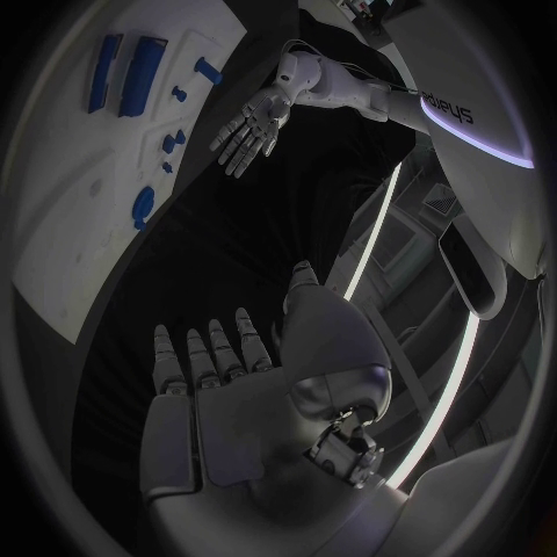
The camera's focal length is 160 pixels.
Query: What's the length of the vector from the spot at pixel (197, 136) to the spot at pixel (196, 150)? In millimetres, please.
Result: Roughly 63 millimetres.
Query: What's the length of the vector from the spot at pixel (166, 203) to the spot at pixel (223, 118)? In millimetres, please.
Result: Roughly 285 millimetres.
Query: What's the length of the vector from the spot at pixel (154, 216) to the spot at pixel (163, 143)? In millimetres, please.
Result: Roughly 213 millimetres.
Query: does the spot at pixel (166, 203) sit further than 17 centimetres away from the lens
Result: Yes.
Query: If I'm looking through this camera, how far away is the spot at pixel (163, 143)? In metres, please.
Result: Somewhere near 0.188 metres.
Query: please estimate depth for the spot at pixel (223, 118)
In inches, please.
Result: Looks like 15.5 inches.
